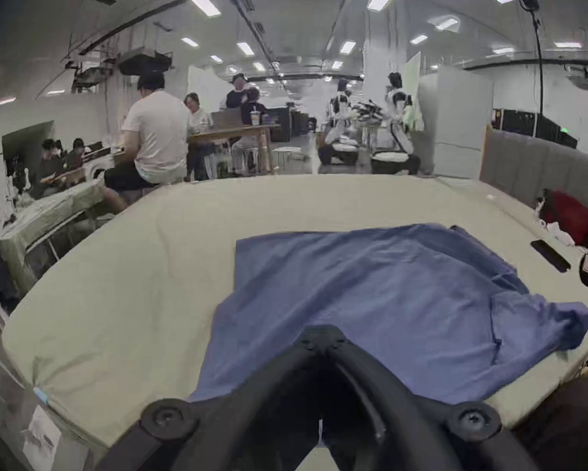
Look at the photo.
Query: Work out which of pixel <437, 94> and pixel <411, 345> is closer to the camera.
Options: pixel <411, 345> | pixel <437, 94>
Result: pixel <411, 345>
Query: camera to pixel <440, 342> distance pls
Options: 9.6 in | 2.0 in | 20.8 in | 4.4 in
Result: 9.6 in
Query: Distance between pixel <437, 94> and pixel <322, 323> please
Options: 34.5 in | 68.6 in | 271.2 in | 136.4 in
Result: 136.4 in
